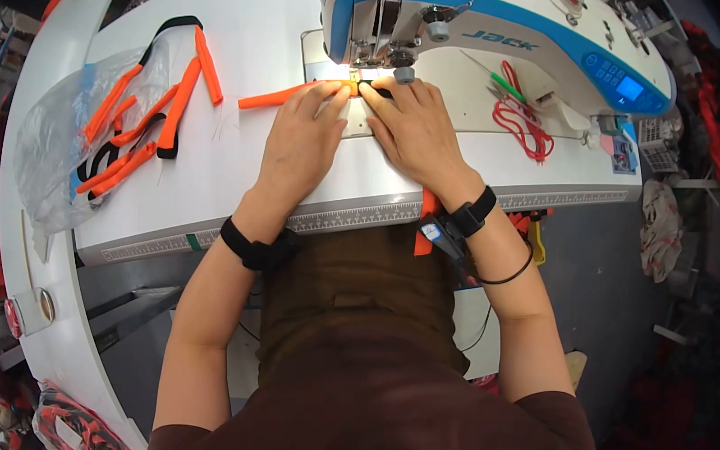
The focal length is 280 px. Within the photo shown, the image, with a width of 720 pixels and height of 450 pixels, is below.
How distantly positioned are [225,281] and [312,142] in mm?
181

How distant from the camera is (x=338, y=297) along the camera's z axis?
502 mm

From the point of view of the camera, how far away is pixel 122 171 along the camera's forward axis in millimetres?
311

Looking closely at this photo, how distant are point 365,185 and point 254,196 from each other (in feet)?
0.46

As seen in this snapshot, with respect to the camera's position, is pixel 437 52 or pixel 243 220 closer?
pixel 243 220

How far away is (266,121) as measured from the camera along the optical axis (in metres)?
0.34

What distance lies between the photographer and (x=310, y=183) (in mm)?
316

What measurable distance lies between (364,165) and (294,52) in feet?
0.65

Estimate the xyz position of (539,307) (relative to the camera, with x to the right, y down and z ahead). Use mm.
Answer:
(232, 100, 292)

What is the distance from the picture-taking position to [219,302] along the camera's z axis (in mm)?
273

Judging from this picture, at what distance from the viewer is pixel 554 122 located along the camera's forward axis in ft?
1.18

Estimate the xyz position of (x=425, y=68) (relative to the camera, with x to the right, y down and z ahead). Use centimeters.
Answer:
(9.4, -22.6, 34.8)

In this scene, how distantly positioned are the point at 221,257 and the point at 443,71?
38.3cm

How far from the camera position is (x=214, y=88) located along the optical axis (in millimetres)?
317

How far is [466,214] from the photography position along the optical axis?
313mm

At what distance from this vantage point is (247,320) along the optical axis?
2.048ft

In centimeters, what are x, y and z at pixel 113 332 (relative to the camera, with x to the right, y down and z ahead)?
(-69.4, 28.5, 51.0)

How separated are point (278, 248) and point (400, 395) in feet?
0.71

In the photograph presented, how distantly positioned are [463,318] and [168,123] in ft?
2.46
